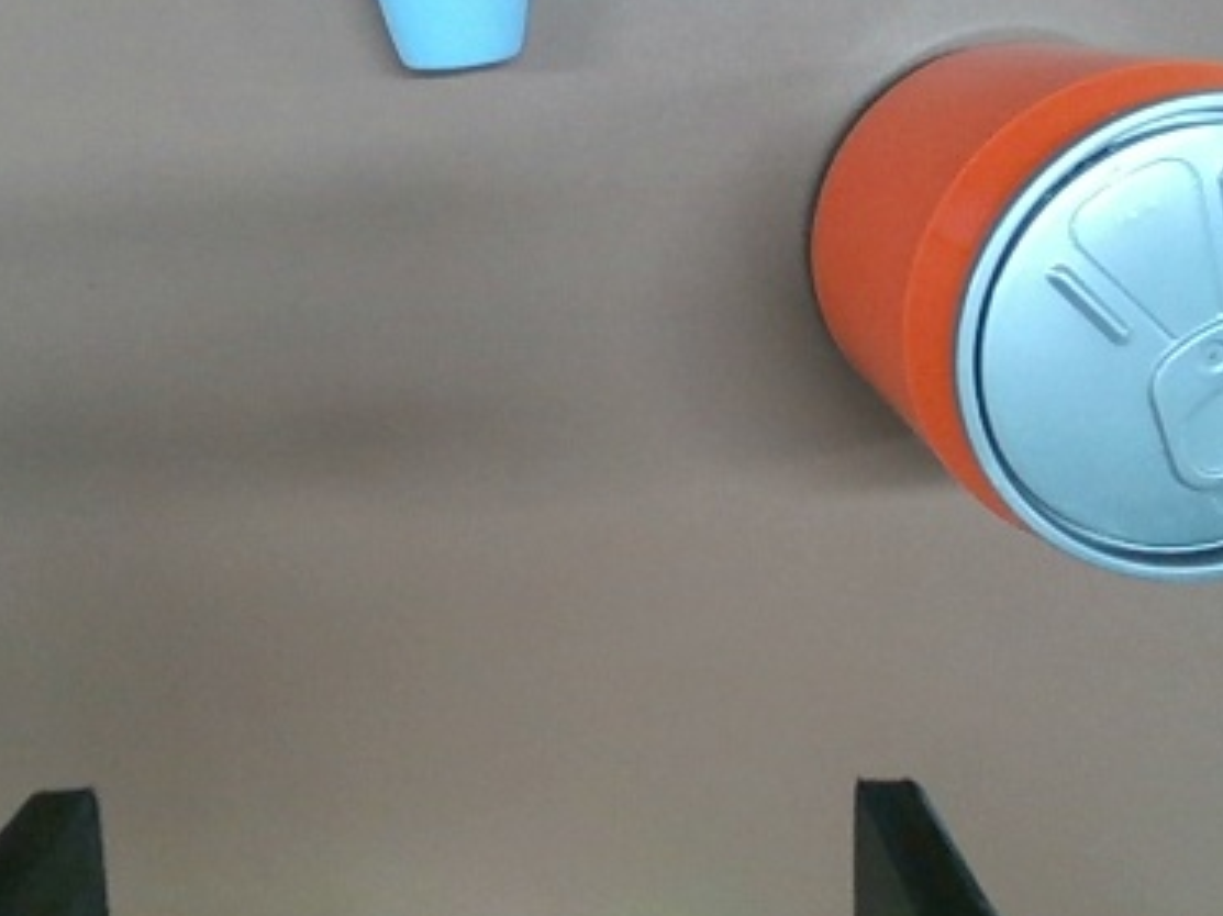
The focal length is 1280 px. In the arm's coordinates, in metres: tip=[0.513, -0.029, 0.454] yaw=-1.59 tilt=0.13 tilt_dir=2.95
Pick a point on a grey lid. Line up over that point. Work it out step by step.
Grey lid: at (1211, 308)
Where the gripper would land: (554, 229)
Offset right in the image ≈ 0.216 m
Offset up in the image ≈ 0.006 m, ignoring height (the point only appears below the landing spot because of the viewpoint)
Image right, in the arm's axes = (cos(yaw), sin(yaw)) = (cos(-1.59), sin(-1.59)) = (-0.019, -1.000)
Image up, in the arm's axes = (-sin(yaw), cos(yaw)) = (1.000, -0.019)
Move = offset right × image right + offset up × image up = 0.216 × (-0.019, -1.000) + 0.006 × (1.000, -0.019) = (0.002, -0.216) m
Target = tip + move = (0.513, -0.029) + (0.002, -0.216) = (0.515, -0.245) m
Length of the move = √(0.002² + (-0.216)²) = 0.216 m
Lined up already (within 0.02 m)? 0.216 ≥ 0.02, so no
